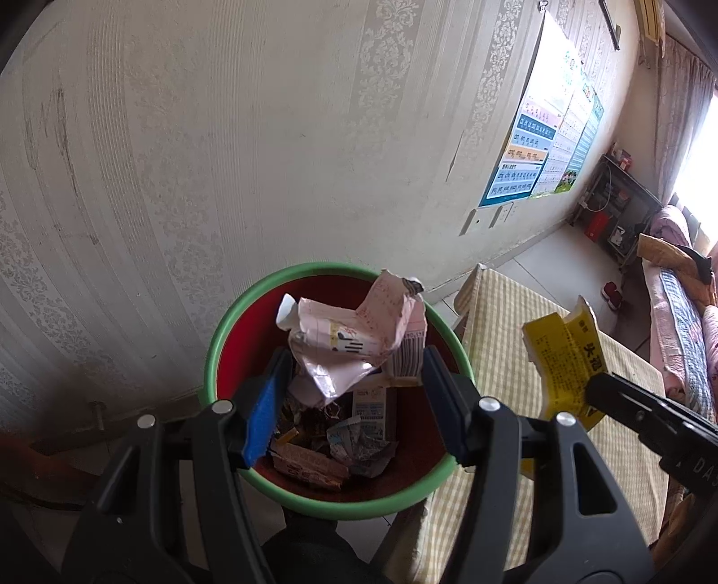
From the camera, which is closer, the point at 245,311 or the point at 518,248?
the point at 245,311

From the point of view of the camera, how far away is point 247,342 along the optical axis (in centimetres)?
27.3

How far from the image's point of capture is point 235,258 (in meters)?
0.364

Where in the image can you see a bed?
[678,310]

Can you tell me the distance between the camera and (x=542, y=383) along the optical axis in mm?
125

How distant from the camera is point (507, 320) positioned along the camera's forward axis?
12.96 inches

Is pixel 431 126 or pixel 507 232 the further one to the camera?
pixel 507 232

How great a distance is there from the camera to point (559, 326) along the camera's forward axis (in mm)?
128

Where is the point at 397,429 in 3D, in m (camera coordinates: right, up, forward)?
(0.054, -0.196, 0.329)

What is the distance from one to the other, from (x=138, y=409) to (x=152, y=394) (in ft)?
0.261

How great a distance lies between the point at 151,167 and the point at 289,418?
1.149ft

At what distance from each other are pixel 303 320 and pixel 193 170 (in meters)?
0.255

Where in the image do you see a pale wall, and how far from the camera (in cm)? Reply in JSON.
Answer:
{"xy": [278, 148], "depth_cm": 29.0}

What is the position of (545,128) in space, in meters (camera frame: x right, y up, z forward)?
(0.570, 0.467, 0.595)

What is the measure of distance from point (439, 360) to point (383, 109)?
0.347 meters

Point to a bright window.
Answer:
[702,166]

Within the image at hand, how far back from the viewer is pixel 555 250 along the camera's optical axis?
1.441 meters

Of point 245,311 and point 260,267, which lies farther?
point 260,267

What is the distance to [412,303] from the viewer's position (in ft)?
0.359

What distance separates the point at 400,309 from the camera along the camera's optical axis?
0.106 m

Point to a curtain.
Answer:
(682, 103)
